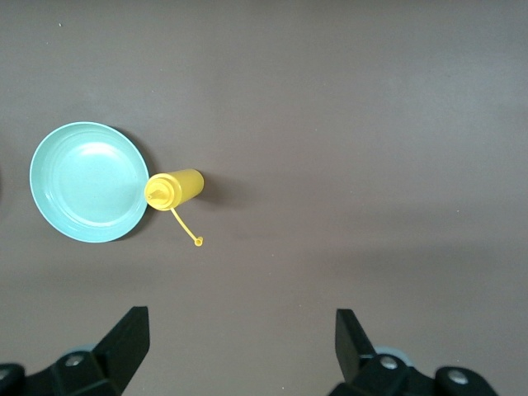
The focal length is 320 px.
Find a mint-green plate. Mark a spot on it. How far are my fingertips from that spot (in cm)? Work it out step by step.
Where the fingertips would meet: at (245, 315), depth ≈ 16.4 cm
Mint-green plate: at (88, 173), depth ≈ 53.6 cm
Ahead = object depth - fingertip depth = 53.6 - 16.4 = 37.2 cm
Right of the fingertips ≈ -28.9 cm
Down from the fingertips ≈ -10.3 cm
Straight-line distance = sqrt(ahead^2 + right^2 + down^2) = sqrt(37.2^2 + (-28.9)^2 + (-10.3)^2) = 48.2 cm
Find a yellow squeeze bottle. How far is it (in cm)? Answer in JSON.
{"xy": [167, 190], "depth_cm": 39.1}
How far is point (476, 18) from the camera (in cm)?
49.1
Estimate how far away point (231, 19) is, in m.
0.498
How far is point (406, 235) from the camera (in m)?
0.548
